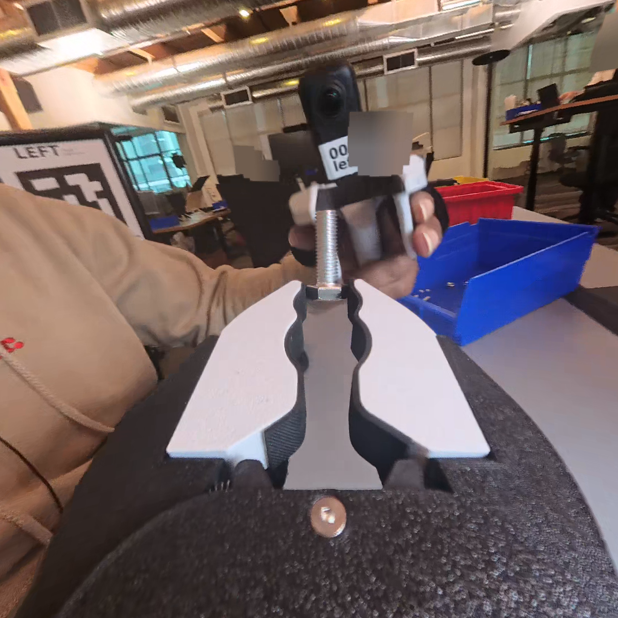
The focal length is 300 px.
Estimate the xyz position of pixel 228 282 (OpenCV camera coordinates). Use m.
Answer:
(-0.123, -0.043, 0.481)

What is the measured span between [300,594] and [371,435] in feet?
0.109

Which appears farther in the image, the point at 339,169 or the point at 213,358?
the point at 339,169

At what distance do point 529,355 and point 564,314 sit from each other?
12.9cm

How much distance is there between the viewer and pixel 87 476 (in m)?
0.062

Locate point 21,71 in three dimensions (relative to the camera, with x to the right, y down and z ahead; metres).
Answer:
(-3.389, -2.826, 3.794)

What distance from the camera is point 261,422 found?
70mm

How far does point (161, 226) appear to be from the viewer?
3.464m

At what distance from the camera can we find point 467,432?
0.213ft

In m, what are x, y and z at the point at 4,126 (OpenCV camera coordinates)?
(-3.865, -2.345, 4.114)

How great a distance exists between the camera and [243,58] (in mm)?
4695

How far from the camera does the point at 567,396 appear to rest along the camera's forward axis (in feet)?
0.949

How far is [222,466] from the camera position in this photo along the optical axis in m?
0.064

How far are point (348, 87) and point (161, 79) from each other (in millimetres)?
6324

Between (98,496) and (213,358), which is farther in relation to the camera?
(213,358)

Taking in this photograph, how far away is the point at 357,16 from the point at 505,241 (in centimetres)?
549.0

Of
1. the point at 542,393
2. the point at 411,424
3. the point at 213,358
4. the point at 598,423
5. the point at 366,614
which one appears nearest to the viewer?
the point at 366,614

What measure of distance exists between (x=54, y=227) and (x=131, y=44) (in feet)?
15.177

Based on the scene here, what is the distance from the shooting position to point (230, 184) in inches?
49.51

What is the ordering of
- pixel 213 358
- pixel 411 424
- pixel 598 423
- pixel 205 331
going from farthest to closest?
pixel 205 331 > pixel 598 423 > pixel 213 358 > pixel 411 424

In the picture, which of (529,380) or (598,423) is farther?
(529,380)

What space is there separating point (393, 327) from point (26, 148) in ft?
2.855

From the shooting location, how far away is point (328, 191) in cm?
17.5
